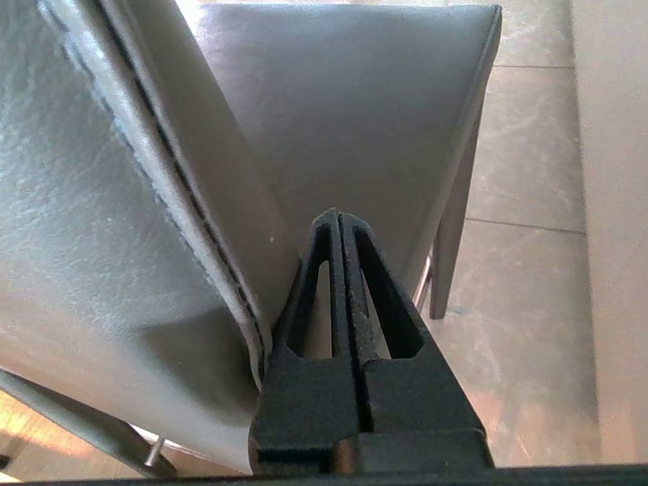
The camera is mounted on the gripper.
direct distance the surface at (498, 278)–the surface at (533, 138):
415 millimeters
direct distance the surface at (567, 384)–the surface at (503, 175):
478 millimeters
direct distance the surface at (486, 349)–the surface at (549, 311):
135 millimeters
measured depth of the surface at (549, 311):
788 millimeters
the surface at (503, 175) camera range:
1004 millimeters
